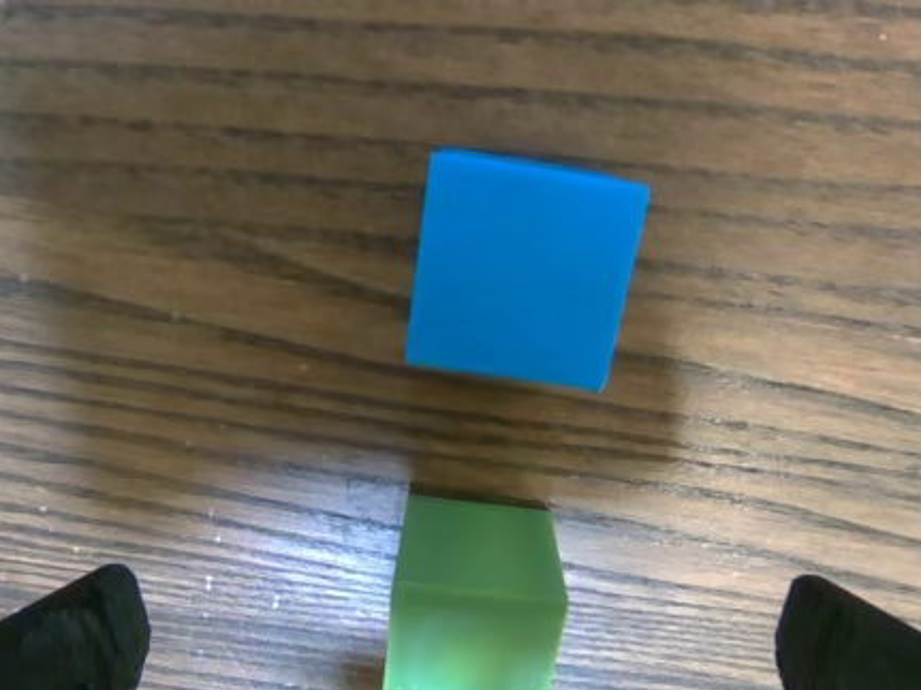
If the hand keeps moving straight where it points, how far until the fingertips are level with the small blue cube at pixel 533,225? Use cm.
Roughly 1.3 cm.
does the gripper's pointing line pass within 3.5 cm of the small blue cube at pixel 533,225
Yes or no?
No.
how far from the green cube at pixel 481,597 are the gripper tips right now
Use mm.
Roughly 5 mm.
